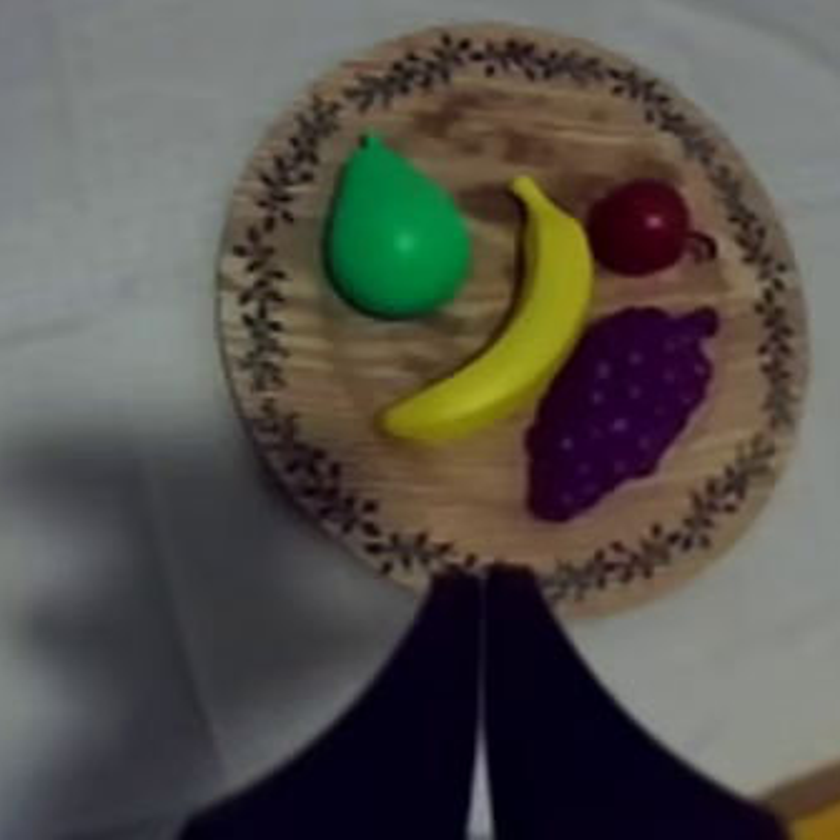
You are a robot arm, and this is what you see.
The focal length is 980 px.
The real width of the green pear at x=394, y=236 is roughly 7.0 cm.
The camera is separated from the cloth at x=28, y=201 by 40.4 cm.
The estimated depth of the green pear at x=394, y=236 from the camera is 41.3 cm.
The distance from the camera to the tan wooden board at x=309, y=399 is 42.4 cm.
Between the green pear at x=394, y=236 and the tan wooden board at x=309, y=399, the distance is 8.1 cm.
